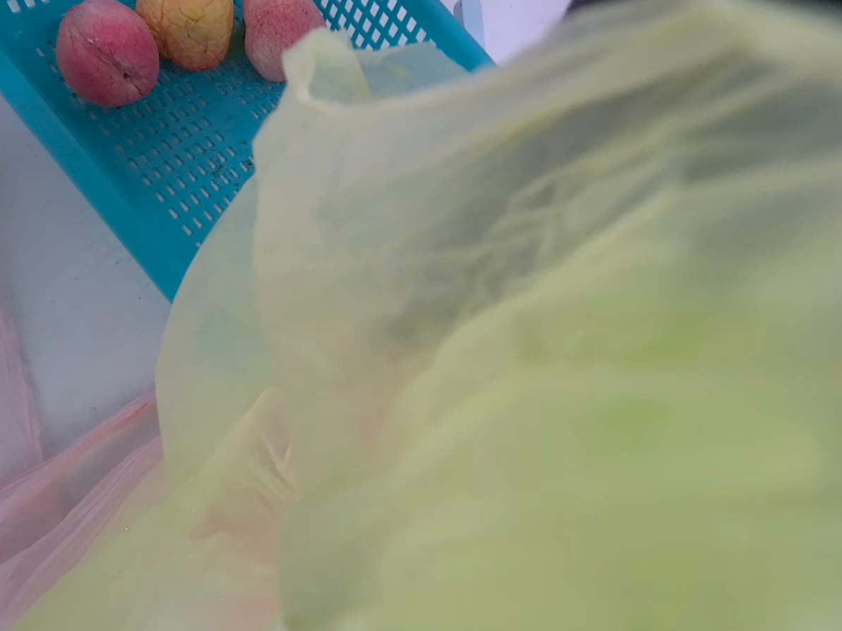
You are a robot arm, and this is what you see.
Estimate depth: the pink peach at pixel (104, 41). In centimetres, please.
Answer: 30.0 cm
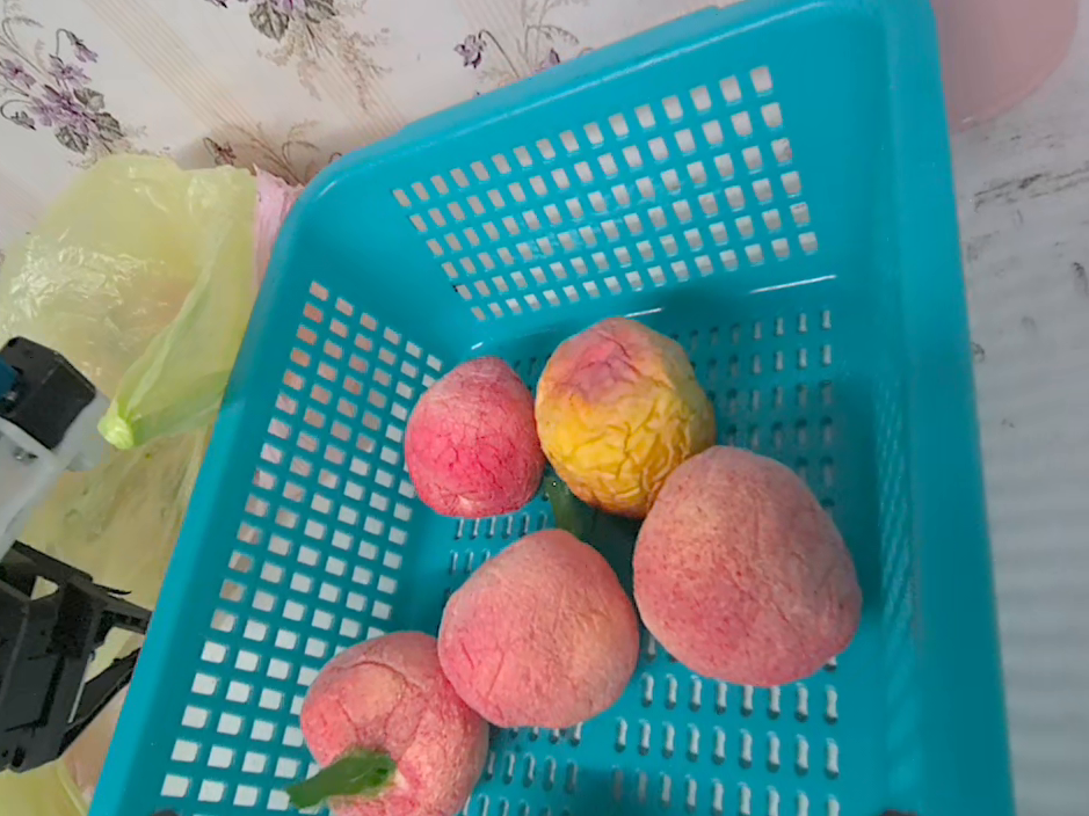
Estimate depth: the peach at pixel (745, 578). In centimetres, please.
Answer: 22.4 cm
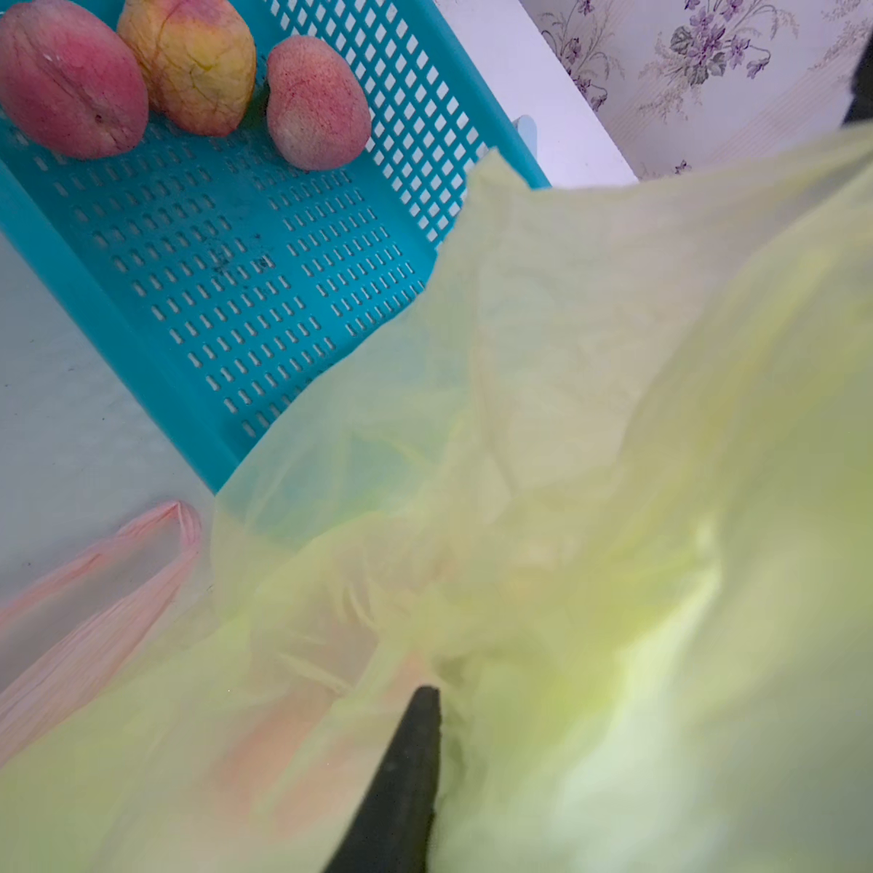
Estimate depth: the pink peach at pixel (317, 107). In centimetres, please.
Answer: 29.8 cm
